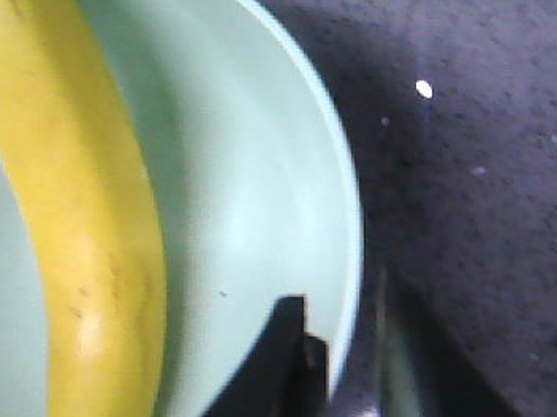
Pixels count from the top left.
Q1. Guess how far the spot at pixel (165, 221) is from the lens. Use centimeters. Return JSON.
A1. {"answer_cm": 30.7}

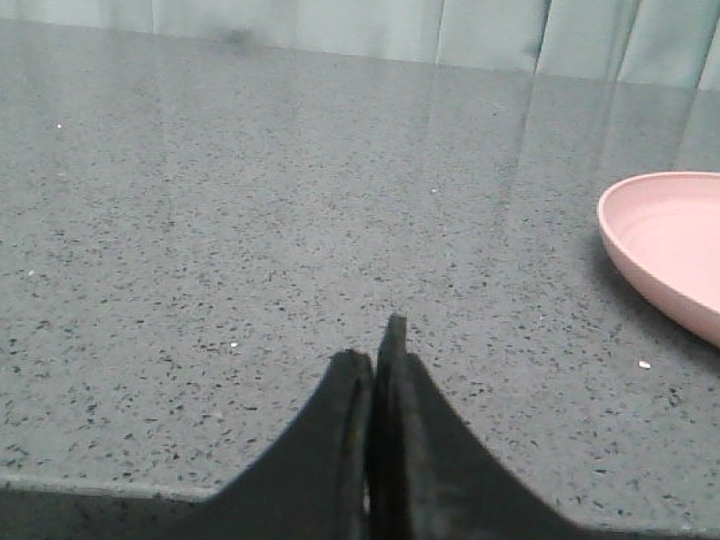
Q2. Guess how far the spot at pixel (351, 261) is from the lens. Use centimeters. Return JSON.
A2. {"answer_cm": 31.3}

